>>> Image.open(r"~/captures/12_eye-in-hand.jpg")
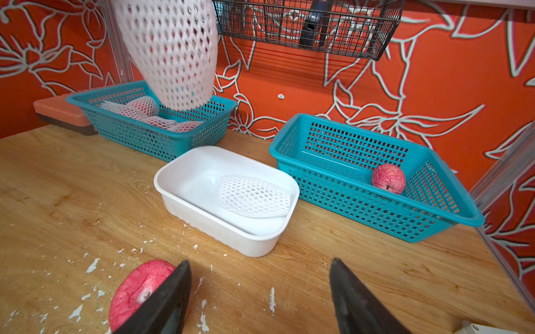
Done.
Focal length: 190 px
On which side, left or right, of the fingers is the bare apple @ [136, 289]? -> left
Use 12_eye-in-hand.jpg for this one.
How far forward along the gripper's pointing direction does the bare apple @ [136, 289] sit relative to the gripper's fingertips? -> 5.5 cm
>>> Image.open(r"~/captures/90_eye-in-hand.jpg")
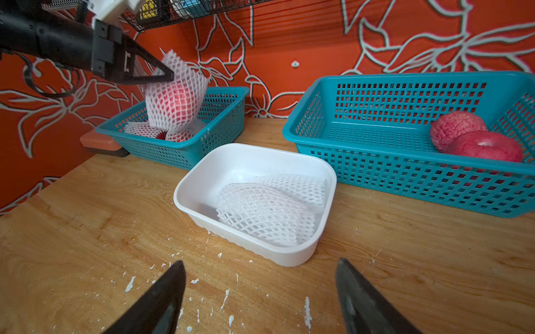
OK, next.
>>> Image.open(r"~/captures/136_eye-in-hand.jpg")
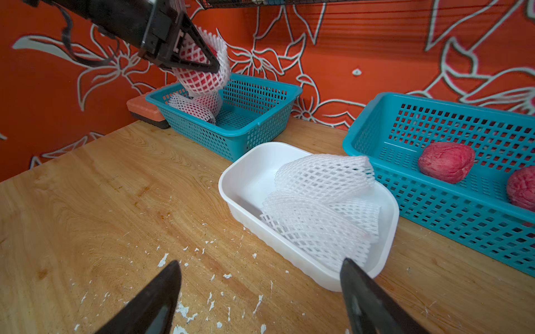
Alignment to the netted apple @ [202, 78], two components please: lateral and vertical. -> left: 10.1 cm, up: 6.6 cm
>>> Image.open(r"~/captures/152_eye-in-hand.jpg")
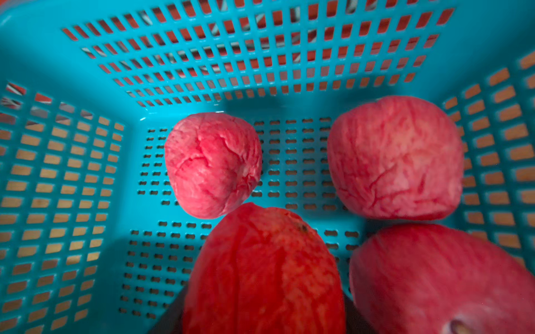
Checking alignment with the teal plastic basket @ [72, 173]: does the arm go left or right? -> left
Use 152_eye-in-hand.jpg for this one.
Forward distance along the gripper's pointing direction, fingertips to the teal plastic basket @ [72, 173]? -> 7.6 cm
